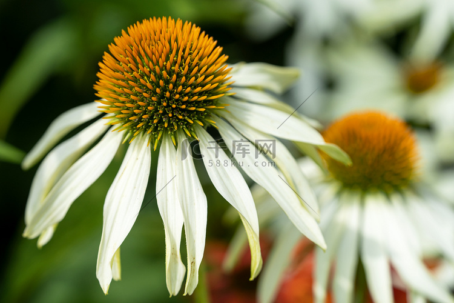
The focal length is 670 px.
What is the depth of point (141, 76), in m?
0.177
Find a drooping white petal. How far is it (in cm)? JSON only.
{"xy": [191, 211], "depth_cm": 15.6}
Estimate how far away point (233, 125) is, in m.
0.176
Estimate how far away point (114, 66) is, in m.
0.178
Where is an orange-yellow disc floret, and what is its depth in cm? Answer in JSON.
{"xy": [161, 77], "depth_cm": 17.5}
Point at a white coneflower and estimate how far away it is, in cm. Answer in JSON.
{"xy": [163, 117], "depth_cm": 17.3}
